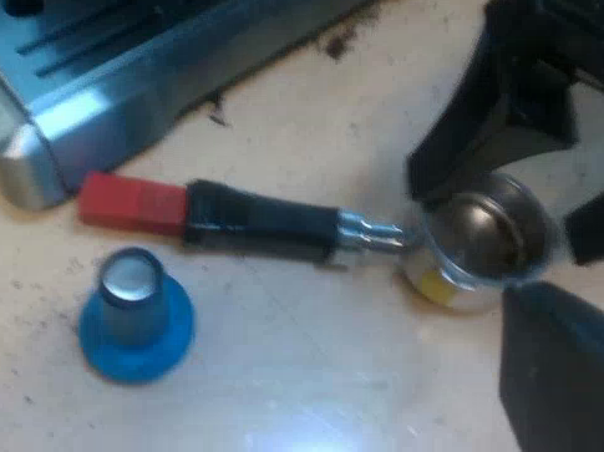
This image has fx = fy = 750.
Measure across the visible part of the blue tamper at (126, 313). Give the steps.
Physical span ~ 4.9 cm
Edges: (88, 296), (190, 343)
Apparent span = sqrt((190 - 88)**2 + (343 - 296)**2) = 112 px
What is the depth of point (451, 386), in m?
0.333
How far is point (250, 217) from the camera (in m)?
0.335
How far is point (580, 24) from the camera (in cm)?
22.9
